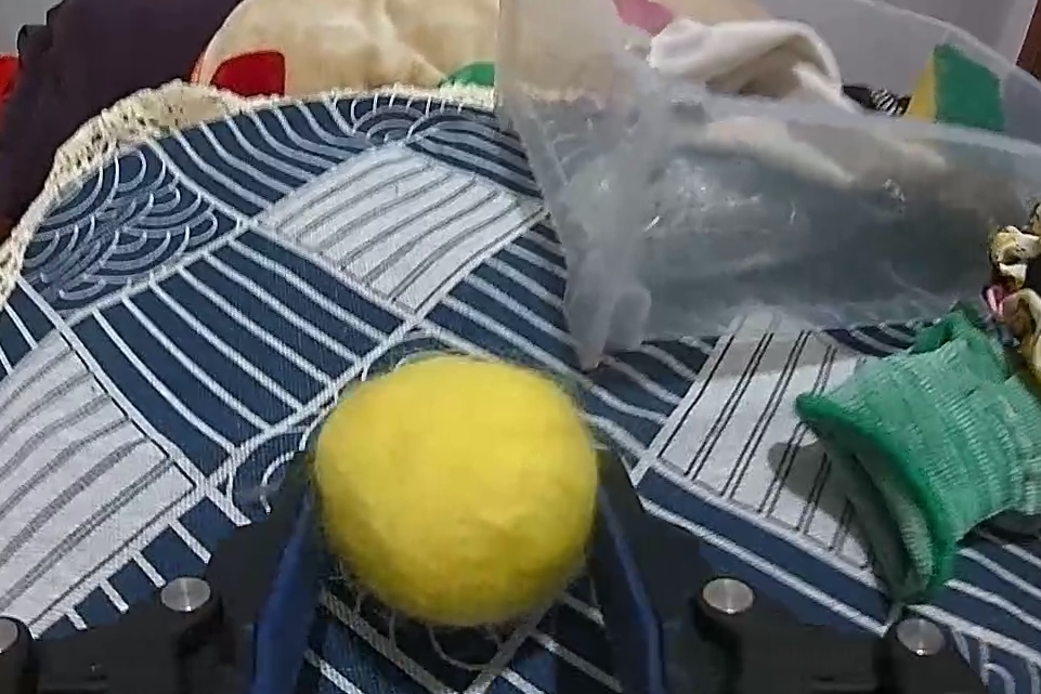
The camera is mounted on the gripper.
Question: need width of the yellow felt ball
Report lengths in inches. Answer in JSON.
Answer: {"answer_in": 1.7}

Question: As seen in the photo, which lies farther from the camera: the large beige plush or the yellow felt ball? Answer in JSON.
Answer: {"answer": "large beige plush"}

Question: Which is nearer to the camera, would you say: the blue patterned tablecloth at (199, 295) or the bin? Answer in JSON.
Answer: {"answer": "bin"}

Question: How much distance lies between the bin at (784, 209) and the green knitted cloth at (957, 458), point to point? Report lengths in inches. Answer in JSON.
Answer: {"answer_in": 2.9}

